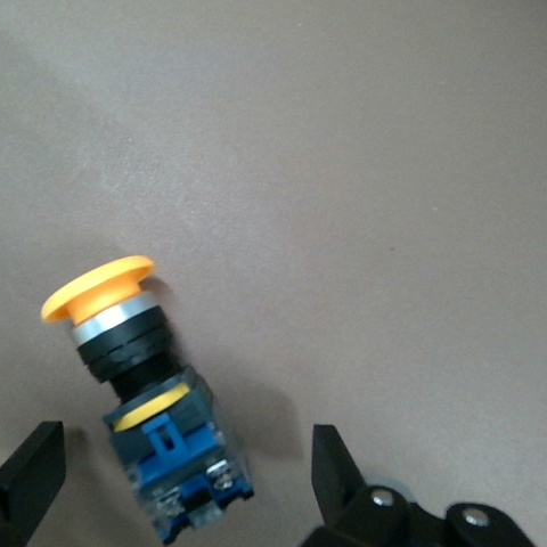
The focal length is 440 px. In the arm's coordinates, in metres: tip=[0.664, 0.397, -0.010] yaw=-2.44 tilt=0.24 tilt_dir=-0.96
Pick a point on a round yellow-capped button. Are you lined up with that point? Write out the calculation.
Round yellow-capped button: pixel (139, 364)
Going straight down, the gripper lands at: (192, 435)
Offset right in the image ≈ -0.015 m
Offset up in the image ≈ 0.029 m
Image right, in the arm's axes = (cos(yaw), sin(yaw)) = (cos(-2.44), sin(-2.44)) = (-0.764, -0.645)
Image up, in the arm's axes = (-sin(yaw), cos(yaw)) = (0.645, -0.764)
Move = offset right × image right + offset up × image up = -0.015 × (-0.764, -0.645) + 0.029 × (0.645, -0.764) = (0.030, -0.012) m
New position = tip + move = (0.664, 0.397) + (0.030, -0.012) = (0.694, 0.385) m
Length of the move = √(0.030² + (-0.012)²) = 0.032 m
Lined up (within 0.02 m)? 0.032 ≥ 0.02, so no
